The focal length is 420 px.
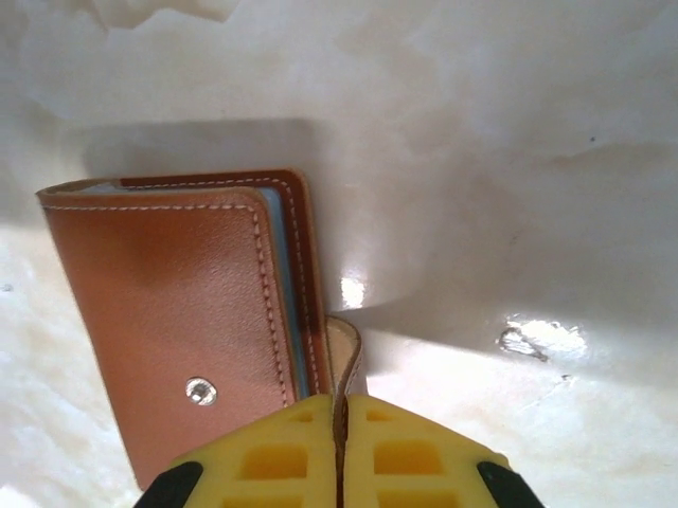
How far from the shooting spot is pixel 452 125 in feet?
0.294

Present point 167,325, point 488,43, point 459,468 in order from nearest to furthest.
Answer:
point 459,468 < point 488,43 < point 167,325

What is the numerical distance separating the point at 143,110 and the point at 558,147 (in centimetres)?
10.3

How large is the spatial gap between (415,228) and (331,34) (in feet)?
0.155

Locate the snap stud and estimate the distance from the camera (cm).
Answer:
(199, 393), 11.1 cm

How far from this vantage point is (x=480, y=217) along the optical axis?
0.310 ft

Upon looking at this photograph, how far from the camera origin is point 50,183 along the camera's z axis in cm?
13.1

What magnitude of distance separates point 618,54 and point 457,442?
76 mm

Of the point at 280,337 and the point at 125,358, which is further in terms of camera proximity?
the point at 125,358

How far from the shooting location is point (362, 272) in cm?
10.9

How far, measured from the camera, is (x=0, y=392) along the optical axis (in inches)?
7.31

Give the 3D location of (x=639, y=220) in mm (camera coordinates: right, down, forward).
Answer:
(62, -8, 85)

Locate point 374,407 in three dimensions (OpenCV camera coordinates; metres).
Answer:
(0.007, 0.030, 0.082)

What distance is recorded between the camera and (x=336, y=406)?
82mm

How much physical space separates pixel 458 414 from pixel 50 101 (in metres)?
0.147

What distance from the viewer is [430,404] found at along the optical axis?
0.117 metres

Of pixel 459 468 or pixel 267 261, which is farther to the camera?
pixel 267 261

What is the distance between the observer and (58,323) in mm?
155
